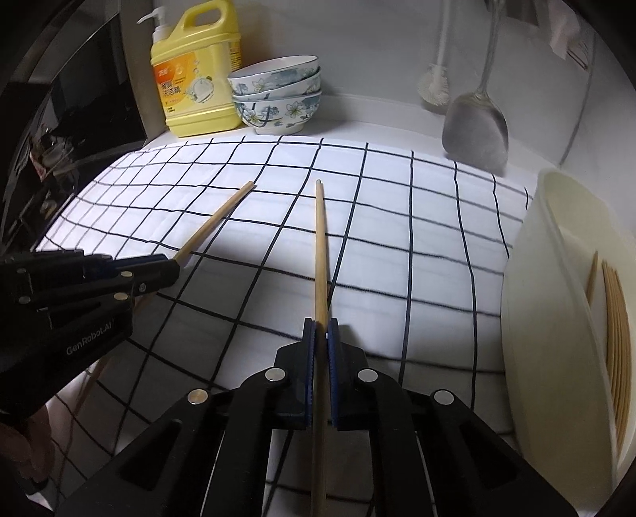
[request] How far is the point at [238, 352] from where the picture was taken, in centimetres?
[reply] 12.0
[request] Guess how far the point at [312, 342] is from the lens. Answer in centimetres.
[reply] 10.0
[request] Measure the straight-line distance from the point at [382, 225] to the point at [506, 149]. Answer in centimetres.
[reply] 22.6
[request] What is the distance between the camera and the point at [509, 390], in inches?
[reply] 3.7
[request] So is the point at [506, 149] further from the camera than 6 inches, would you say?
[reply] yes
